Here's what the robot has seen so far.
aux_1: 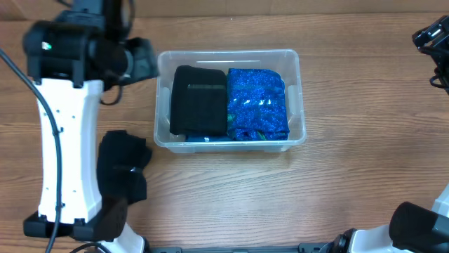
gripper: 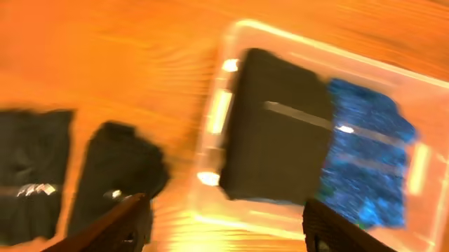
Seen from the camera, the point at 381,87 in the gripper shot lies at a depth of 38.0cm.
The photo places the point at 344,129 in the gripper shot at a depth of 36.2cm.
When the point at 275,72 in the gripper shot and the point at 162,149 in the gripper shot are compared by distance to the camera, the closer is the point at 275,72 in the gripper shot.
